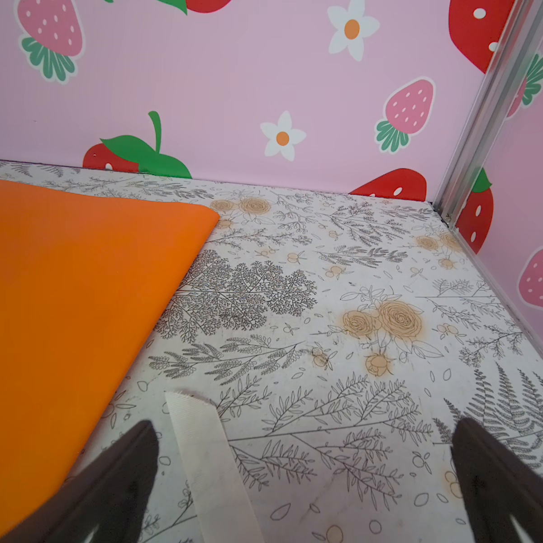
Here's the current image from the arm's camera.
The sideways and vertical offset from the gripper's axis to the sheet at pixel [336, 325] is 1.1 inches to the right and 2.9 inches down.
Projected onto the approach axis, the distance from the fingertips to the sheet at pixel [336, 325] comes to 5.9 inches.
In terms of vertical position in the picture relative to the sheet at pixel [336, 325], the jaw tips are further down.
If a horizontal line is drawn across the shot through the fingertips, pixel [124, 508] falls below it.
